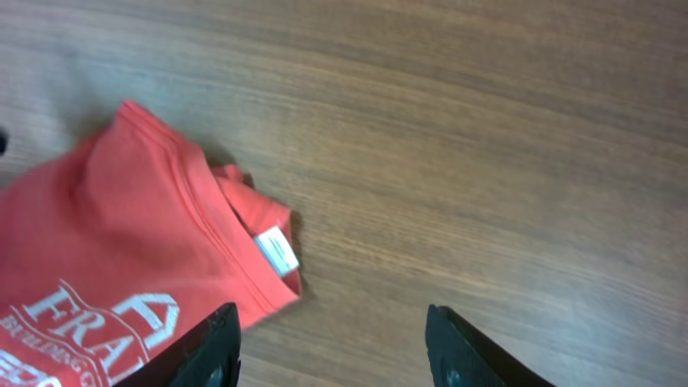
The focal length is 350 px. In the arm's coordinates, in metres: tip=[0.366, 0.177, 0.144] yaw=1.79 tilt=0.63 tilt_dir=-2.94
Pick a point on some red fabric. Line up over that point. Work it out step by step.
Red fabric: at (130, 225)
Where the gripper would land: (339, 285)
Offset right in the picture ≈ -0.139 m
Offset up in the picture ≈ 0.039 m
Picture right, in the arm's axes = (cos(yaw), sin(yaw)) = (cos(1.79), sin(1.79)) = (-0.217, 0.976)
Picture up, in the arm's axes = (-sin(yaw), cos(yaw)) = (-0.976, -0.217)
Move = offset right × picture right + offset up × picture up = -0.139 × (-0.217, 0.976) + 0.039 × (-0.976, -0.217) = (-0.008, -0.144) m
Target = tip + move = (0.366, 0.177) + (-0.008, -0.144) = (0.358, 0.033) m
Length of the move = √((-0.008)² + (-0.144)²) = 0.144 m
Lined up before the move (within 0.02 m)? 0.144 ≥ 0.02, so no
